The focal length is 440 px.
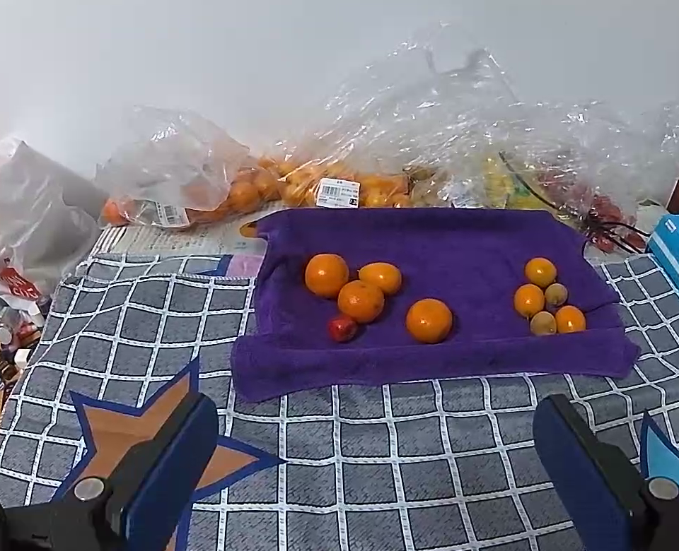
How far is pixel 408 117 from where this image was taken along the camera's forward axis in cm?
52.6

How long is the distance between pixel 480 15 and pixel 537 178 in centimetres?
23.2

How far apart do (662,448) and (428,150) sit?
439 millimetres

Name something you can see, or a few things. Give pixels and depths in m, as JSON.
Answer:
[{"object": "purple towel", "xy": [440, 243], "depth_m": 0.498}, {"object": "small red fruit", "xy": [342, 329], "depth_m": 0.377}]

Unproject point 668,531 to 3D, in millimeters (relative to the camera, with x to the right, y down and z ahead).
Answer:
(58, 46, 51)

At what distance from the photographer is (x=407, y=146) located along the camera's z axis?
0.537m

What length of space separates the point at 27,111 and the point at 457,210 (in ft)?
2.192

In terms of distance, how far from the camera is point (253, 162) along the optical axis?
582mm

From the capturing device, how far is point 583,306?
0.400 meters

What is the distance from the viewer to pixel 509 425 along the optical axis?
0.320 metres

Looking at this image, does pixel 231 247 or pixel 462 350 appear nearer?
pixel 462 350

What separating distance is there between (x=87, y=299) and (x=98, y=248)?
0.327 feet

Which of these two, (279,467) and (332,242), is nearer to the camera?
(279,467)

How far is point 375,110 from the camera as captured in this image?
513 mm

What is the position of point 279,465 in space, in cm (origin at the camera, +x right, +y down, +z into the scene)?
(-4.5, 13.6, 29.2)

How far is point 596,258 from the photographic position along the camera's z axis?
490 mm

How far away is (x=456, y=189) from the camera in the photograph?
0.519 metres

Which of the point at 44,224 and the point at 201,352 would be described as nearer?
the point at 201,352
